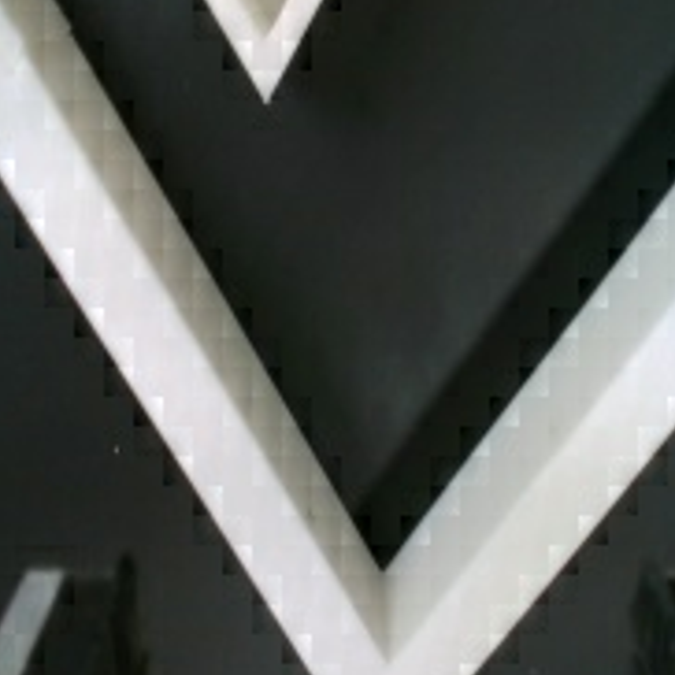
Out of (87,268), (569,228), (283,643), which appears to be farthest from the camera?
(283,643)

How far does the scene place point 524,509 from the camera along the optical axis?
0.188 m

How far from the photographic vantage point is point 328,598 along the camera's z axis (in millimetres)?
196

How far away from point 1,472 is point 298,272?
0.117 meters

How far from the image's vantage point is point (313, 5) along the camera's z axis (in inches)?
6.05

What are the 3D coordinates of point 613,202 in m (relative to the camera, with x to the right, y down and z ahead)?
(0.092, -0.025, 0.193)

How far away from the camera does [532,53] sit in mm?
183

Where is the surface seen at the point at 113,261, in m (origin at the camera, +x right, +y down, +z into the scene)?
(-0.065, -0.013, 0.172)

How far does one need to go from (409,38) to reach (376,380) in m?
0.067

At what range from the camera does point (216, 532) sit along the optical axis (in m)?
0.222

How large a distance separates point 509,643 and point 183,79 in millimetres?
170

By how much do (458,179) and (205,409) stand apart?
0.091m

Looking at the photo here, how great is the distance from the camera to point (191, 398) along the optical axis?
181mm

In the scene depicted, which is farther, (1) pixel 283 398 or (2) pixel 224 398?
(1) pixel 283 398

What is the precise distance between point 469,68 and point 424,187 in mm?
25

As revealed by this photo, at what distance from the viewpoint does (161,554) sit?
0.224 meters

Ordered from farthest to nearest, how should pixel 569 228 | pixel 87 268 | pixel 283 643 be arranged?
pixel 283 643 > pixel 569 228 > pixel 87 268

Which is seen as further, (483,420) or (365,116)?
(483,420)

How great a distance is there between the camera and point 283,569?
19.3 cm

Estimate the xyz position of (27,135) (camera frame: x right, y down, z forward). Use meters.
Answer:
(-0.087, -0.032, 0.165)

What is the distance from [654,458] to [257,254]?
0.492 ft

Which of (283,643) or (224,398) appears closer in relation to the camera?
(224,398)

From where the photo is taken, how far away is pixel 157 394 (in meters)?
0.180
